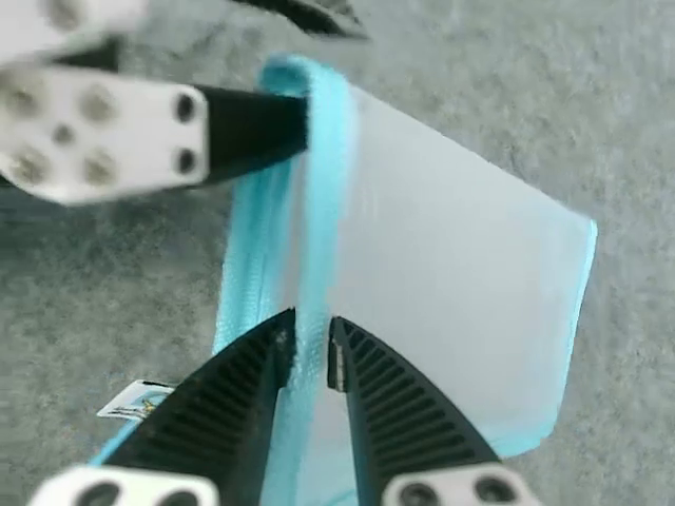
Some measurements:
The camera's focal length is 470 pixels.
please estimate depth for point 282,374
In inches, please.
Around 4.7 in
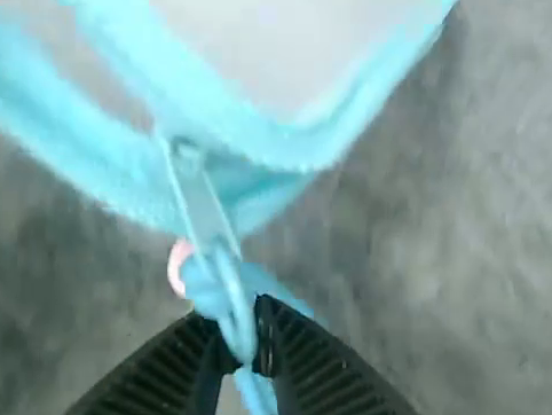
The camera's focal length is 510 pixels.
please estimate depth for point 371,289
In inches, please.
Around 7.8 in
